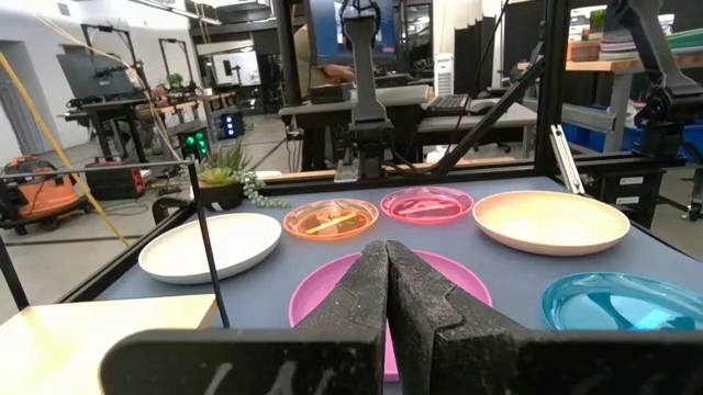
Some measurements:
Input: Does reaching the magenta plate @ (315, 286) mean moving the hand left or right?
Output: left
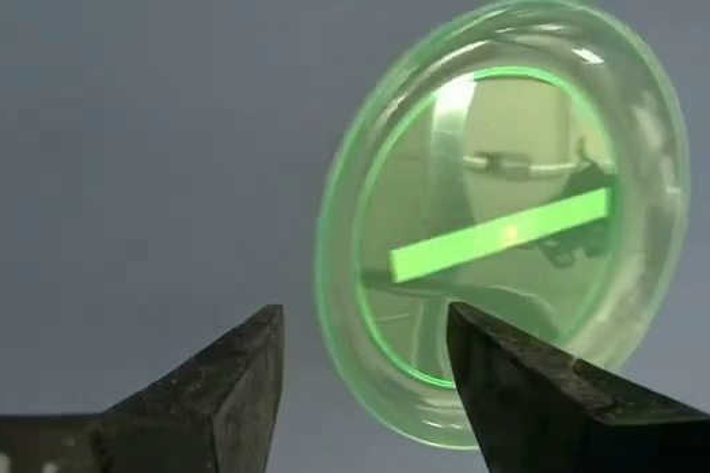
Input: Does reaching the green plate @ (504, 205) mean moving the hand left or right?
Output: right
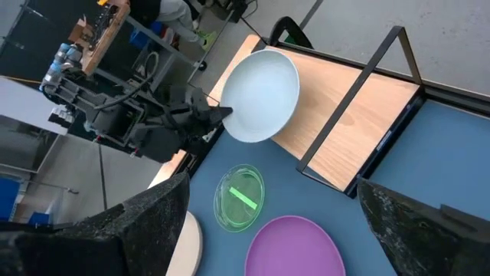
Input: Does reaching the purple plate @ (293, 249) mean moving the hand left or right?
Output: right
